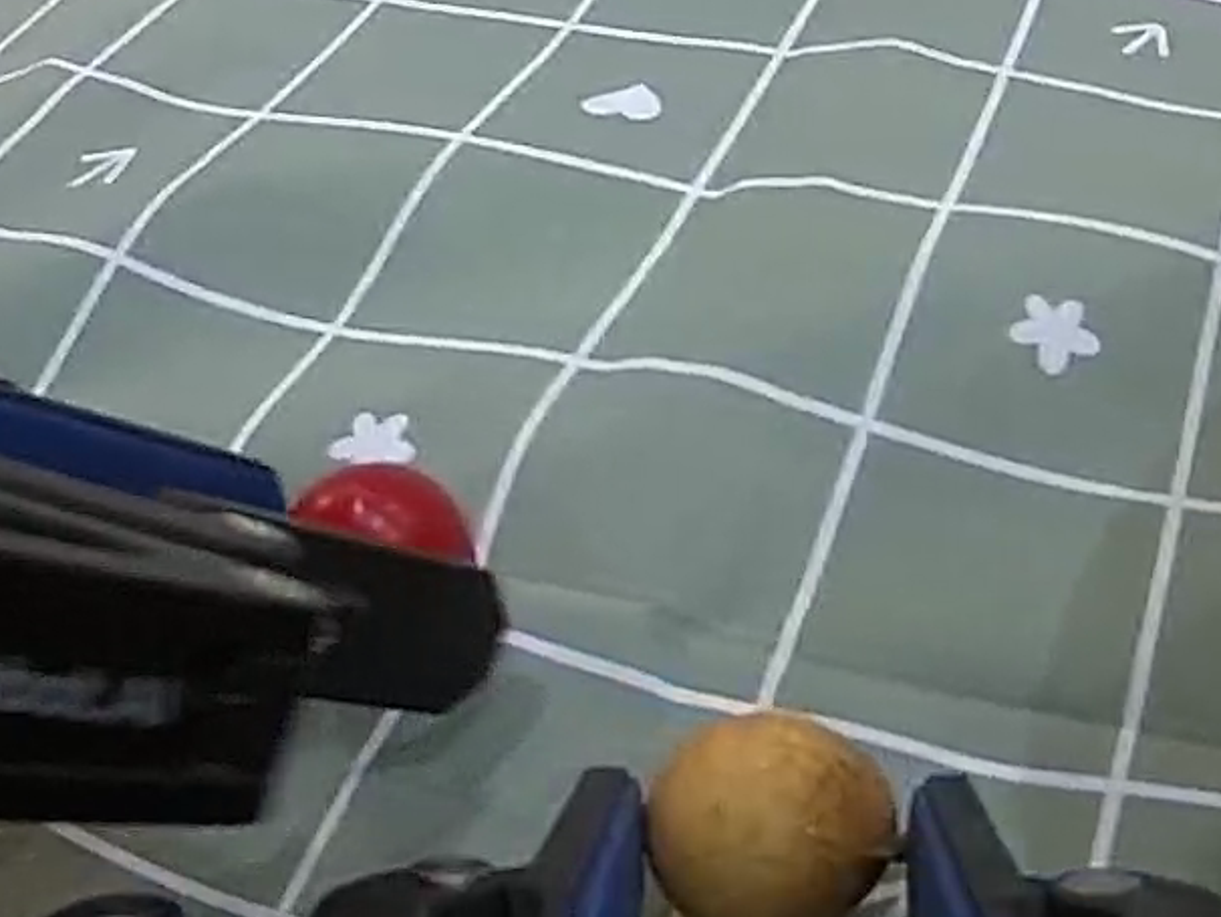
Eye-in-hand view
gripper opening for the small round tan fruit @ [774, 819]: 2.3 centimeters
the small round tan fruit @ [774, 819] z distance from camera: 14.0 centimeters
